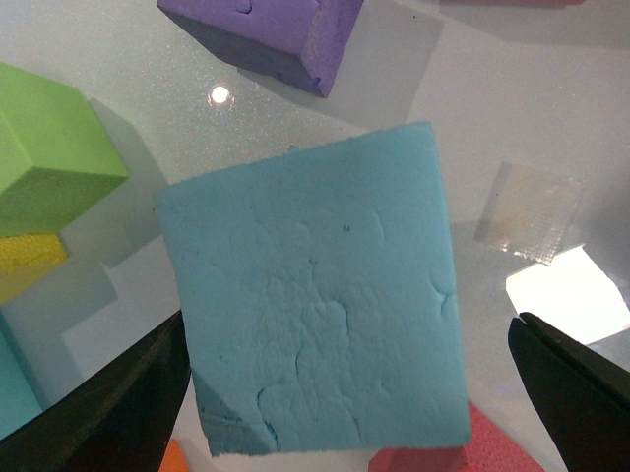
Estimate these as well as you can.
the surface at 38,292 to the surface at 124,48 dist: 15.7 cm
depth at the surface at 138,28: 21.8 cm
the surface at 611,56 z-depth: 17.5 cm
depth at the surface at 575,283: 18.2 cm
sensor-to-surface at 38,292 distance: 24.4 cm
the surface at 124,48 camera depth: 22.0 cm
farther target (the surface at 442,401, the surface at 399,62): the surface at 399,62
dist the surface at 575,283 to the surface at 442,401: 14.7 cm
